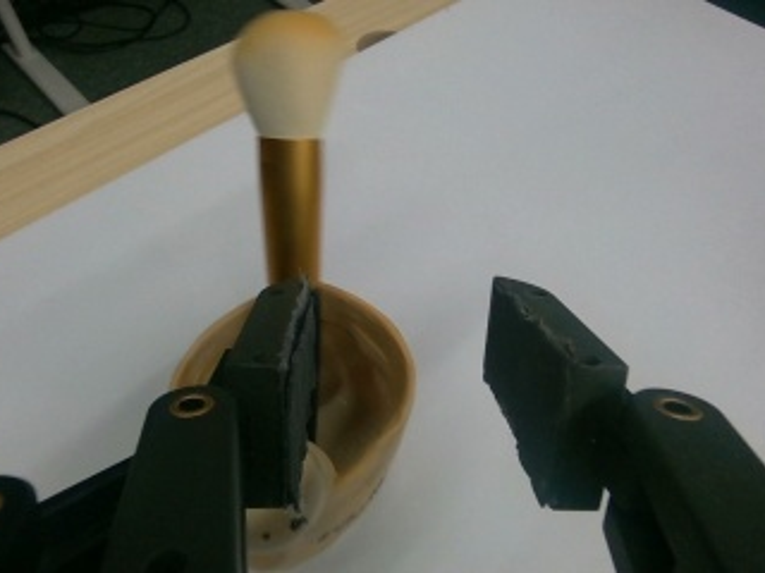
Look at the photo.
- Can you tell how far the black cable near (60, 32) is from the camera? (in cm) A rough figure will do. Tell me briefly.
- Around 146 cm.
